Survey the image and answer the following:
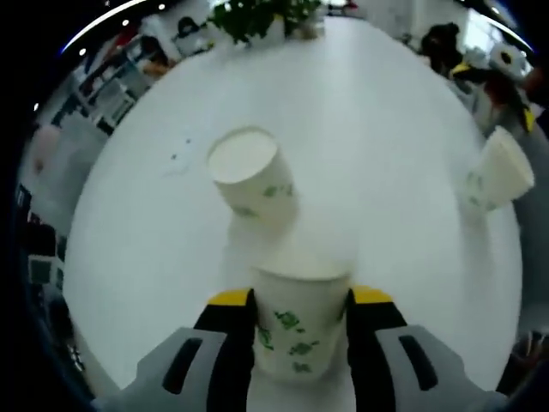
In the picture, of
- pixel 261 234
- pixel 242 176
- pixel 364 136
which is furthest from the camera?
pixel 364 136

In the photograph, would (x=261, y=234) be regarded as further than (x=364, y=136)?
No

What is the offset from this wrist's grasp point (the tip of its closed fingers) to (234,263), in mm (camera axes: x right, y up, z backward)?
(-57, -3, -51)

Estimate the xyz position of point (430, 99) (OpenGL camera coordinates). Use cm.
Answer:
(30.4, 24.5, -26.0)

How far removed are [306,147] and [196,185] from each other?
0.157m

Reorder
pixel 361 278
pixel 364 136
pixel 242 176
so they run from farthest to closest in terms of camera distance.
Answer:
1. pixel 364 136
2. pixel 361 278
3. pixel 242 176

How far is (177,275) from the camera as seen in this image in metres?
0.174

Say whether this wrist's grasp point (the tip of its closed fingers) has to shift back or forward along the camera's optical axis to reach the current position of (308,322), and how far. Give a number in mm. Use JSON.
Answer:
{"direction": "back", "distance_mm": 42}

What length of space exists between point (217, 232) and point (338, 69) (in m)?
0.423

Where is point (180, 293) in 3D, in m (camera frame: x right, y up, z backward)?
(-0.129, -0.095, -0.165)

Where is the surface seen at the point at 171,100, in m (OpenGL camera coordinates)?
(-0.358, 0.326, -0.379)

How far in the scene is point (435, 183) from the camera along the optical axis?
0.604 ft

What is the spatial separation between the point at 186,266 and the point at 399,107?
40.6cm

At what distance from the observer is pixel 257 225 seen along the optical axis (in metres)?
0.189

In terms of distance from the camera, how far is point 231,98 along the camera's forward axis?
308mm

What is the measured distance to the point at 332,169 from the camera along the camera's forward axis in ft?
0.677

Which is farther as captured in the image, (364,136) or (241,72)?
(241,72)

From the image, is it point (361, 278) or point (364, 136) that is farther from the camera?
point (364, 136)

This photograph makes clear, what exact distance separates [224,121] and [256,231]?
212mm

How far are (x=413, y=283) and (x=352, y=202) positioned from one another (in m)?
0.110

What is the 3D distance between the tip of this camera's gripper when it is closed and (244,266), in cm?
6.7

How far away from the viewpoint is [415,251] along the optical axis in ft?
0.514

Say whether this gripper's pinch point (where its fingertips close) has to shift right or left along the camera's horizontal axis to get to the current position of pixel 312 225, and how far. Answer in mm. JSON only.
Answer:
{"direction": "right", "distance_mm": 23}

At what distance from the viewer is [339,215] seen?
183 millimetres

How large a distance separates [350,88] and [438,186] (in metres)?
0.237

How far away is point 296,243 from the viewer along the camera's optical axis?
0.580 ft

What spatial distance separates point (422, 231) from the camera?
164 millimetres
